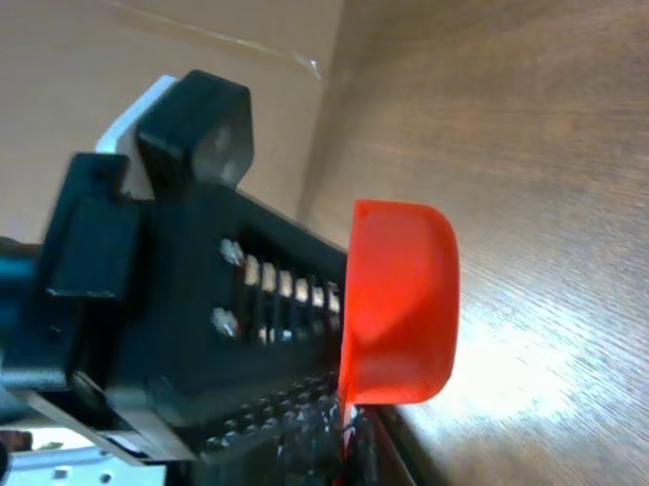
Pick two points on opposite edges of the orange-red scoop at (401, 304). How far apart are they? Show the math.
True size ≈ 2.3 cm
Edges: (346, 301), (457, 308)
Size in pixels = √((457 − 346)² + (308 − 301)²) = 111 px
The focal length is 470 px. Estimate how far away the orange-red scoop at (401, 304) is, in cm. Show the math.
Depth = focal length × true size / size in pixels = 470 × 2.3 / 111 = 9.7 cm
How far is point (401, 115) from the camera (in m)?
0.480
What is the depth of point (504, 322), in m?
0.284
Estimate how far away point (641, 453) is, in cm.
19.3
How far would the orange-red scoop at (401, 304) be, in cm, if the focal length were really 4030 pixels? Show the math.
Depth = focal length × true size / size in pixels = 4030 × 2.3 / 111 = 83.5 cm
